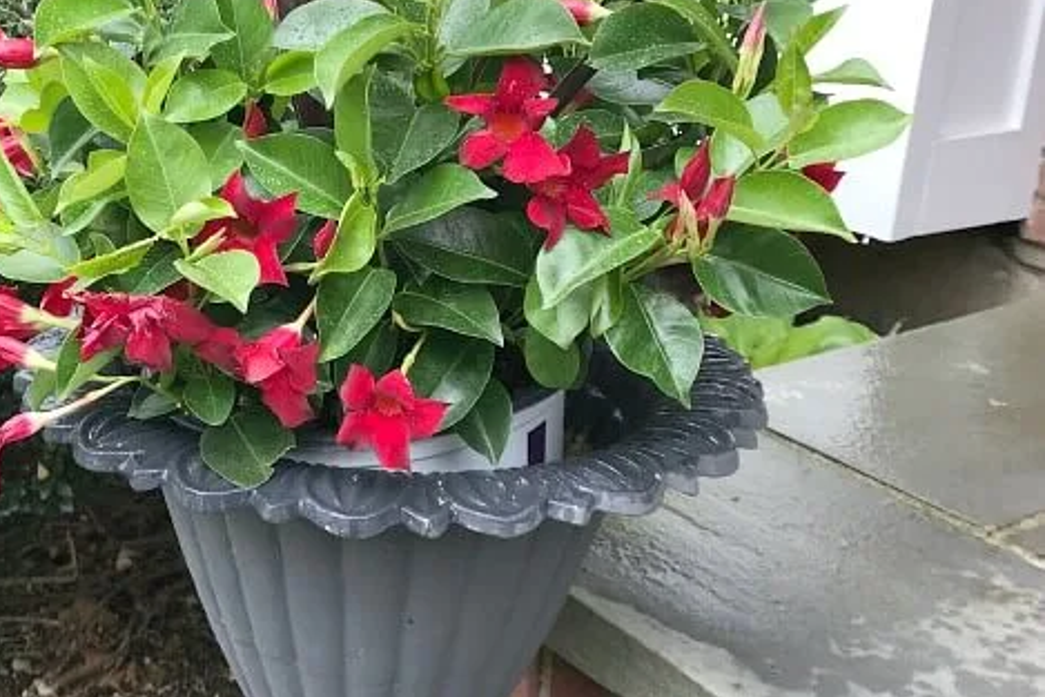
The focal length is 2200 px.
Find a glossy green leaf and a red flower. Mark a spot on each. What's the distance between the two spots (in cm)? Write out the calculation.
Glossy green leaf: pixel (518, 27), depth ~ 125.9 cm
Red flower: pixel (141, 328), depth ~ 123.6 cm
Offset across the image ~ 27.4 cm
Depth offset = 125.9 - 123.6 = 2.3 cm
Distance = sqrt(offset across the image**2 + depth offset**2) = sqrt(27.4**2 + 2.3**2) = 27.5 cm
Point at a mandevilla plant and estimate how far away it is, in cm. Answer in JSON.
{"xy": [408, 159], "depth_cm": 129.0}
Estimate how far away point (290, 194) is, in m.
1.277
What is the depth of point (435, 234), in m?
1.320
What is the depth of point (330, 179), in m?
1.291
